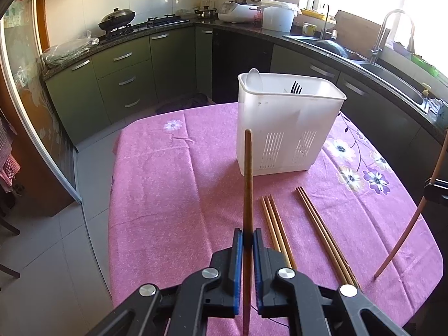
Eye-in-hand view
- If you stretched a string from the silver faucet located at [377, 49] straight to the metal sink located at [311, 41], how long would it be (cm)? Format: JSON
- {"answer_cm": 39.7}
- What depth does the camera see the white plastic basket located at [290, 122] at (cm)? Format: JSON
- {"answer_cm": 24.7}
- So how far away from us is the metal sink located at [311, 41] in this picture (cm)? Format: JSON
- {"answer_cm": 89.9}
